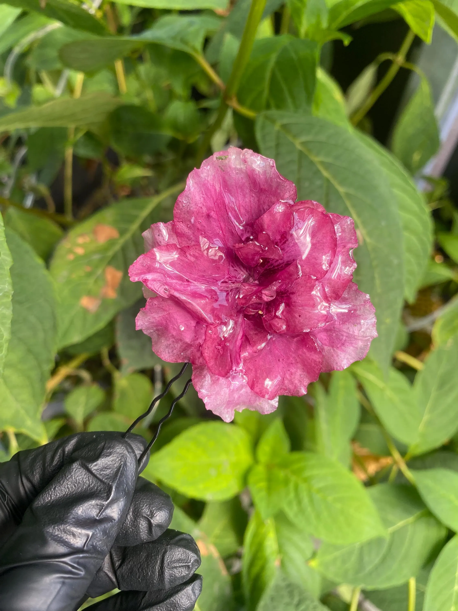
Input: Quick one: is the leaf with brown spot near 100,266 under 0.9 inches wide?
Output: No.
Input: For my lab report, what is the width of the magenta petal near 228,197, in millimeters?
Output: 39 millimeters.
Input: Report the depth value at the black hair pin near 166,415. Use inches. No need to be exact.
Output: 7 inches.
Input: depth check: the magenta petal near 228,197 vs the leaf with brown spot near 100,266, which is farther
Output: The leaf with brown spot.
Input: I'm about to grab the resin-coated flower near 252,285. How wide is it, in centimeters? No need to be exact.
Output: 8 centimeters.
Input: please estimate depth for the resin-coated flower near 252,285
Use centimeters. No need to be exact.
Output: 17 centimeters.
